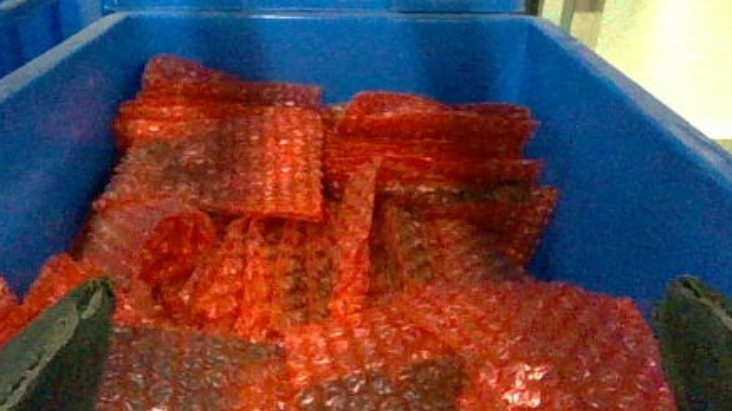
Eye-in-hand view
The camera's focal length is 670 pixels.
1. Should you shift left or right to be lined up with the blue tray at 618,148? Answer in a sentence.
The side of the gripper that the blue tray at 618,148 is on is the right.
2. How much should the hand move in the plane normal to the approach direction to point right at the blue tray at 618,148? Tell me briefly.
Shift 15.1 cm to the right and 11.5 cm down.
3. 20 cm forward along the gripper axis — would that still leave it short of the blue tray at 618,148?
yes
